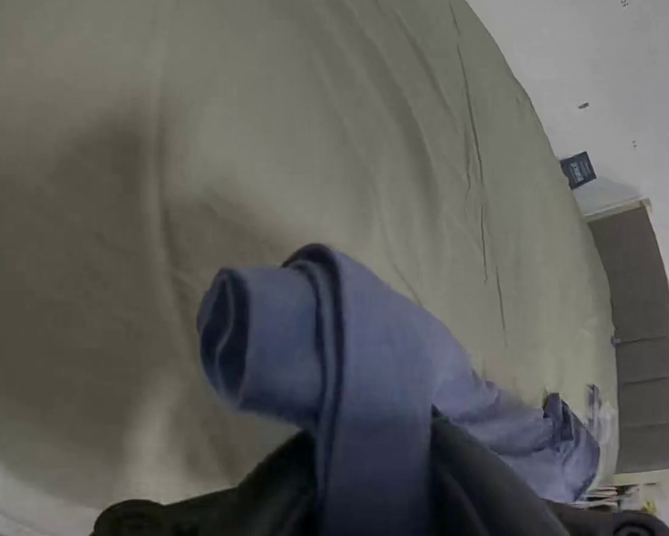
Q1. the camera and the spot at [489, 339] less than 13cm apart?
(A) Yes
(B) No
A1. B

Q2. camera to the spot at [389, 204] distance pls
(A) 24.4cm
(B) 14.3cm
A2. A

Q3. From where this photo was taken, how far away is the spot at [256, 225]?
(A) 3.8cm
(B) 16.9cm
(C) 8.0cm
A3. B

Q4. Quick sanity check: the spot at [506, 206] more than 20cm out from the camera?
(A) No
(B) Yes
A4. B

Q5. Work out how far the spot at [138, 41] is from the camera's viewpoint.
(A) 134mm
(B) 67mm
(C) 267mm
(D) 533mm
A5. A

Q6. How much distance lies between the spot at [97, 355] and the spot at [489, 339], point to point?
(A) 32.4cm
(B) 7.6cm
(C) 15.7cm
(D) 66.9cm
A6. A

